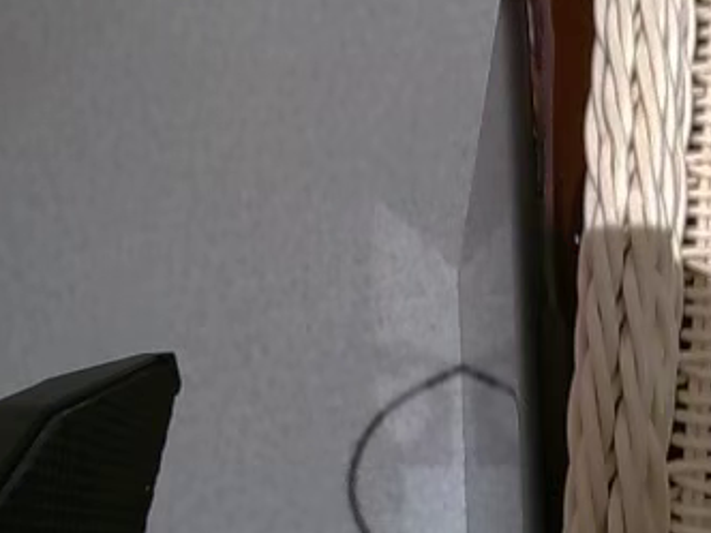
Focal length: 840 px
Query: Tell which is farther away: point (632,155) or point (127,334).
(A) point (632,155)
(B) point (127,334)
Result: B
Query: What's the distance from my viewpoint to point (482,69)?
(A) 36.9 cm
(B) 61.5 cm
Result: B
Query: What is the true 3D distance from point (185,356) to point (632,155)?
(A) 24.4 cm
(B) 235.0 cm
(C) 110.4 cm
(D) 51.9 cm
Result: D
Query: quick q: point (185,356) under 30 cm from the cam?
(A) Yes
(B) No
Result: B
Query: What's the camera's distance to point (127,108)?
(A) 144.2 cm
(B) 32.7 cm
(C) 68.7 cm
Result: C
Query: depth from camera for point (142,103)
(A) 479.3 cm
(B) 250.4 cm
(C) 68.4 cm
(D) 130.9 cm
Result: C
